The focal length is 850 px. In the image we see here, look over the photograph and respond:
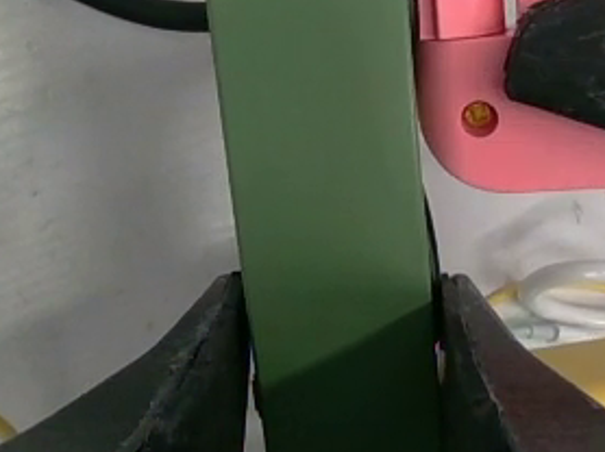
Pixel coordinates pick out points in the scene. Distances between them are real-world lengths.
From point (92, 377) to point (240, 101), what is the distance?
106 millimetres

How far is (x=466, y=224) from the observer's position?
246 mm

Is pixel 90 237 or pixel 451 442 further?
pixel 90 237

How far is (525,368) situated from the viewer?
9.9 cm

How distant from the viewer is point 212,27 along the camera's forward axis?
11.5 cm

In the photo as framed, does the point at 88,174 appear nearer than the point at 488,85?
No

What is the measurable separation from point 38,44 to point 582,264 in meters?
0.174

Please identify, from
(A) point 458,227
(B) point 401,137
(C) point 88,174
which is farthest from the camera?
(A) point 458,227

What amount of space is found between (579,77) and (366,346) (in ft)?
0.165

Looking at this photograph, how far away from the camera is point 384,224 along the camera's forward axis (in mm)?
123

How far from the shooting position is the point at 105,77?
0.199 metres

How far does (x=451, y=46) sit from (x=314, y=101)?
0.079ft

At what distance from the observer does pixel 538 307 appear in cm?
26.0

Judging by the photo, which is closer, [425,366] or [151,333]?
[425,366]

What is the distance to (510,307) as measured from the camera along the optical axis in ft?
0.838

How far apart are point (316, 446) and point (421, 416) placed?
0.054 ft

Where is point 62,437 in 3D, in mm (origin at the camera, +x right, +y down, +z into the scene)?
(-23, 20, 86)

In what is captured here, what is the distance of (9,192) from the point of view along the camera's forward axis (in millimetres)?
192

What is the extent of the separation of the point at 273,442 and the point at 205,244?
3.43 inches

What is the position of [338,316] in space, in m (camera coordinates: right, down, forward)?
(0.006, 0.013, 0.127)

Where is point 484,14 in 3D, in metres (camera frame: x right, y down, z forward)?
(0.027, -0.032, 0.123)

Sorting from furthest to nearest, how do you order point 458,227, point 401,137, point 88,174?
point 458,227 → point 88,174 → point 401,137

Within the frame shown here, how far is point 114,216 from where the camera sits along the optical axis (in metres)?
0.202
